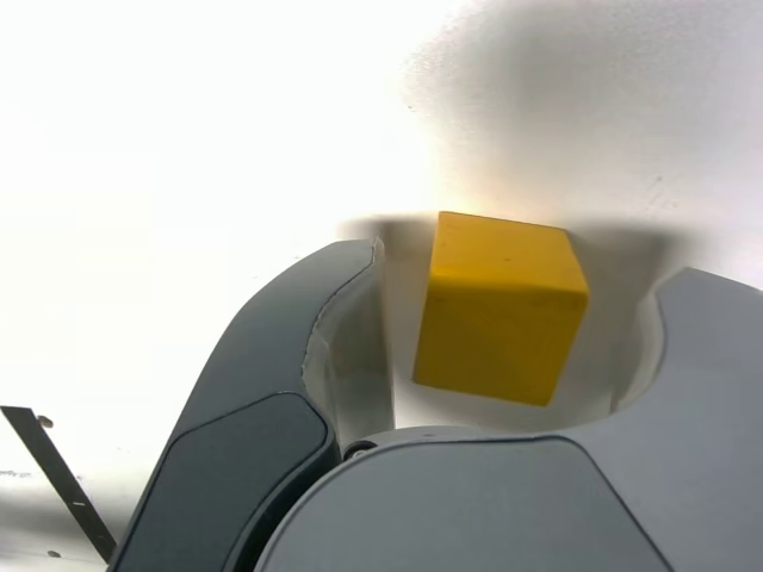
The width across the yellow cube seen at (x=507, y=291) works out to 3.8 centimeters.
The range from the camera to the thin black strip seen at (x=22, y=420) is 24.8 centimeters.
The yellow cube seen at (x=507, y=291) is at a depth of 11.3 centimeters.
